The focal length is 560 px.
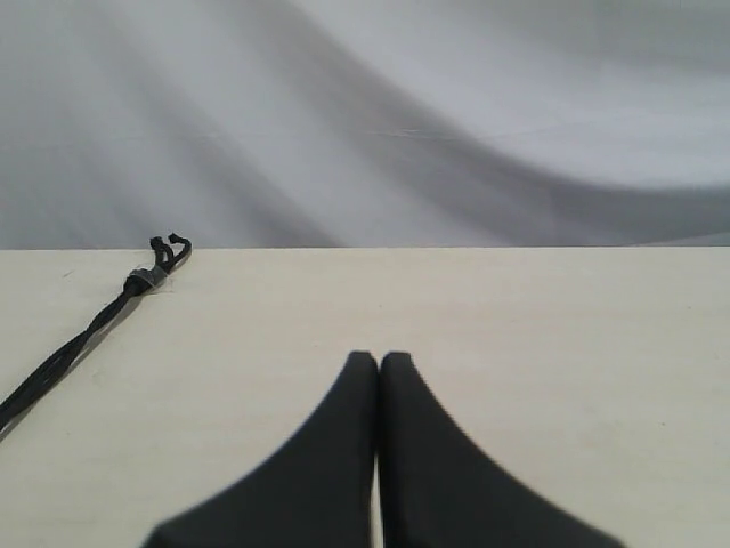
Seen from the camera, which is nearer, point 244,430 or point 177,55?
point 244,430

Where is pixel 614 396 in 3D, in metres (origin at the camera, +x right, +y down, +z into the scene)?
(0.194, 0.114, 0.439)

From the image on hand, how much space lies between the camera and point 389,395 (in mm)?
96

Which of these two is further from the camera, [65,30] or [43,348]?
[65,30]

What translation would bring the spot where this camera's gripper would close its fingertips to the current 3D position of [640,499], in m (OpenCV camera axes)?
(0.170, 0.121, 0.232)

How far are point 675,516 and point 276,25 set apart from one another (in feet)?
2.705

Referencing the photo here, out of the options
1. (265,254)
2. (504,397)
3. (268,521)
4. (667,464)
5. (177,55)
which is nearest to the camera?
(268,521)

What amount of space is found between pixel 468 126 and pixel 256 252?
16.94 inches

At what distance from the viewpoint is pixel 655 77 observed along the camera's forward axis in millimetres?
870

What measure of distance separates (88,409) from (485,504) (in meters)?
0.462

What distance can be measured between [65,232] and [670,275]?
1.042 m

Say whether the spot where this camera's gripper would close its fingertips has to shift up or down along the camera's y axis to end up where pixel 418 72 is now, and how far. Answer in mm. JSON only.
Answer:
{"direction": "up", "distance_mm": 318}

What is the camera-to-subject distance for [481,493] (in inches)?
2.64

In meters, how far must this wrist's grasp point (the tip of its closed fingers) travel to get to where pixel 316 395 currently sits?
0.345

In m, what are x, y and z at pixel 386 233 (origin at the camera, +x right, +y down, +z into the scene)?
(0.041, -0.030, 1.030)

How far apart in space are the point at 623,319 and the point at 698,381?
0.097 metres

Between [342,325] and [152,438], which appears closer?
[152,438]

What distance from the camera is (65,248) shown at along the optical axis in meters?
1.123

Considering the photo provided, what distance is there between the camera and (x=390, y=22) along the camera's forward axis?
2.873 feet

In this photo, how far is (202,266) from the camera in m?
0.687

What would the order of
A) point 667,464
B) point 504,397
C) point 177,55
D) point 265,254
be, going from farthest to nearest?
point 177,55 > point 265,254 > point 504,397 > point 667,464

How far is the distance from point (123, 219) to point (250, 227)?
247mm

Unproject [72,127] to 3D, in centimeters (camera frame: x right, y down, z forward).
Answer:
(-52.0, -21.9, 101.4)

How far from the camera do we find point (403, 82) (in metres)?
0.912

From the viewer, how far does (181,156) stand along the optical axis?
3.323 ft

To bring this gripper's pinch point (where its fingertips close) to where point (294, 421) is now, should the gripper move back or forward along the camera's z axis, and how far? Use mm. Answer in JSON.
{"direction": "forward", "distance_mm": 306}

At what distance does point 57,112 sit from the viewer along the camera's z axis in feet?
3.295
